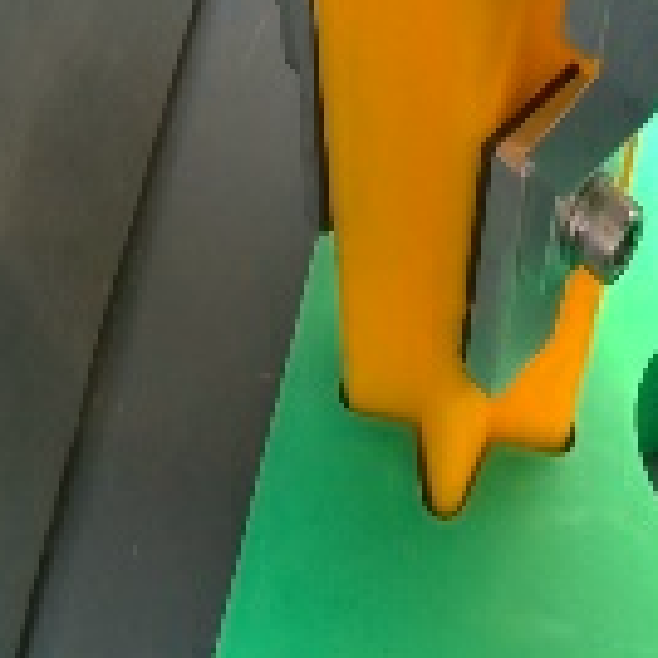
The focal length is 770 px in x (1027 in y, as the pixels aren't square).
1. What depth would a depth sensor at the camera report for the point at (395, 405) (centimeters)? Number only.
15.8
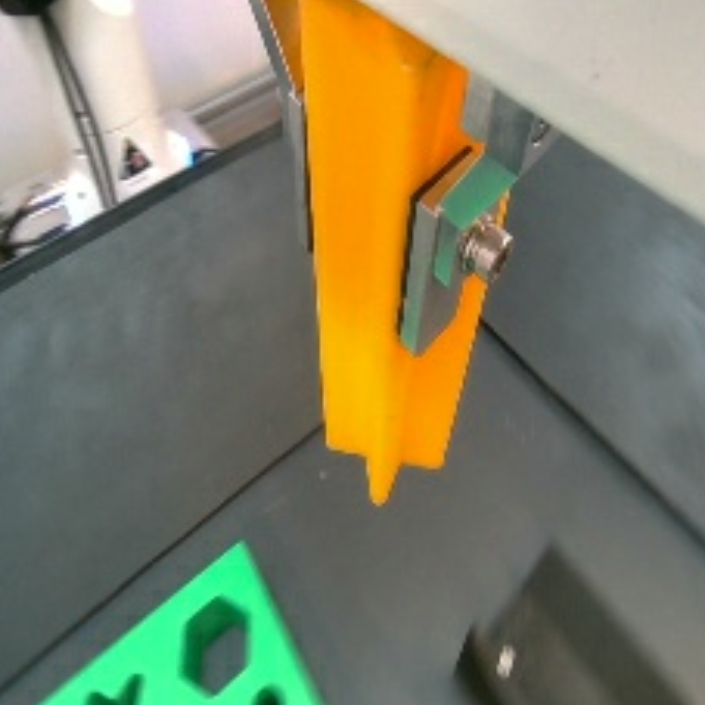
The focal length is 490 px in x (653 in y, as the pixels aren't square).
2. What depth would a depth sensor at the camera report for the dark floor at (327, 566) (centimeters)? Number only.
42.1
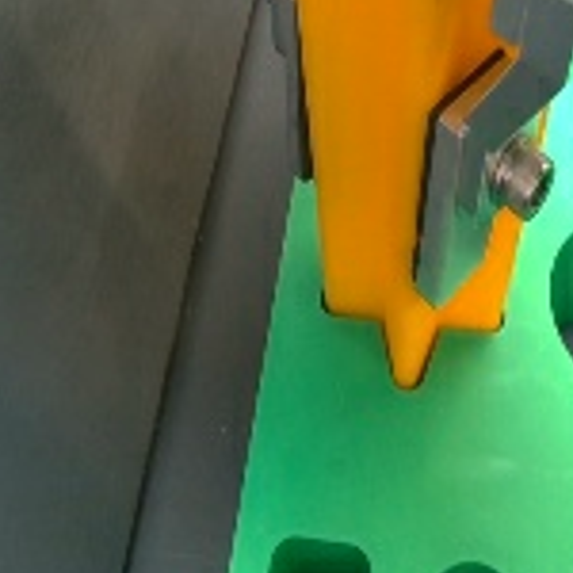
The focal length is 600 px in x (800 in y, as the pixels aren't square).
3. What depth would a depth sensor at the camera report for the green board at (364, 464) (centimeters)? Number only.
15.3
